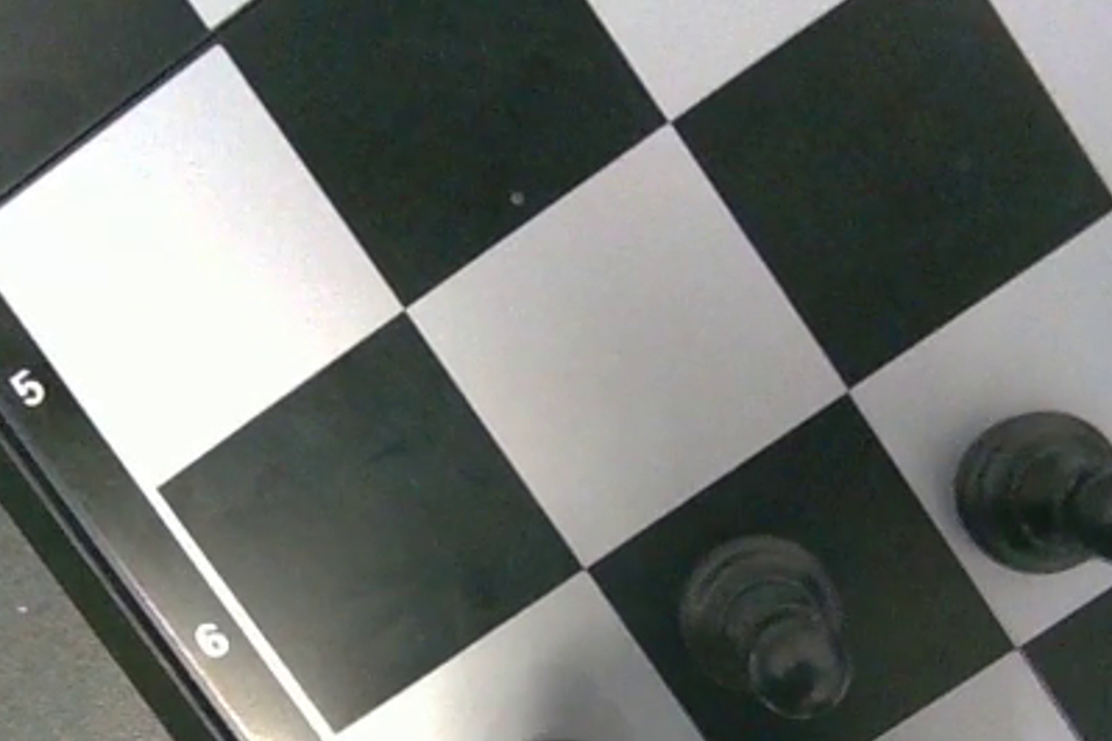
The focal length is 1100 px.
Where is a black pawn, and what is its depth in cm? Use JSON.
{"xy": [1046, 491], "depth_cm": 10.1}
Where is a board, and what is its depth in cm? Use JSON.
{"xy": [438, 221], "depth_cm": 10.7}
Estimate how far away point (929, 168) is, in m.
0.10
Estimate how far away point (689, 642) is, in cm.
11.1
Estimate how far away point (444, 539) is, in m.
0.11
